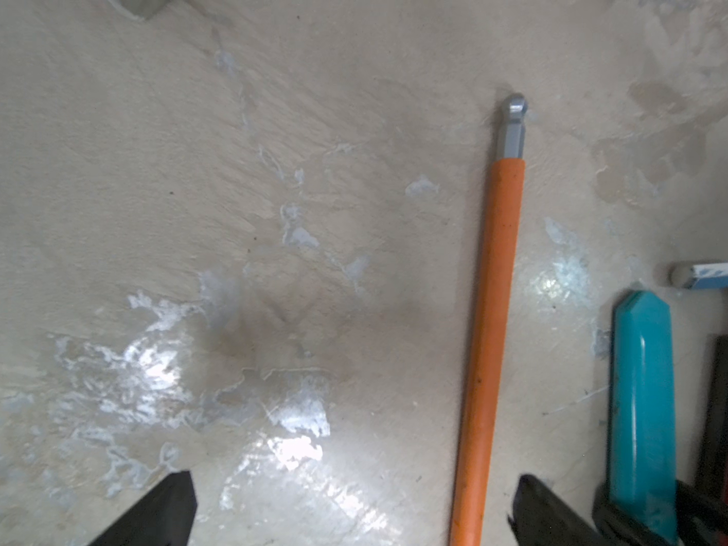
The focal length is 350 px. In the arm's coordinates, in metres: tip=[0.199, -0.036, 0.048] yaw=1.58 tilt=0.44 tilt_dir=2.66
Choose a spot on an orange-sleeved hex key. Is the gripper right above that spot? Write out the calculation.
Orange-sleeved hex key: pixel (498, 249)
Spot straight below the gripper: (326, 432)
Gap right in the image ≈ 0.063 m
Gap up in the image ≈ 0.063 m
Image right, in the arm's axes = (cos(yaw), sin(yaw)) = (cos(1.58), sin(1.58)) = (-0.009, 1.000)
Image up, in the arm's axes = (-sin(yaw), cos(yaw)) = (-1.000, -0.009)
Move = gap right × image right + gap up × image up = 0.063 × (-0.009, 1.000) + 0.063 × (-1.000, -0.009) = (-0.064, 0.062) m
Goal = tip + move = (0.199, -0.036) + (-0.064, 0.062) = (0.135, 0.026) m
Length of the move = √((-0.064)² + 0.062²) = 0.089 m
Lined up (within 0.02 m)? 0.089 ≥ 0.02, so no
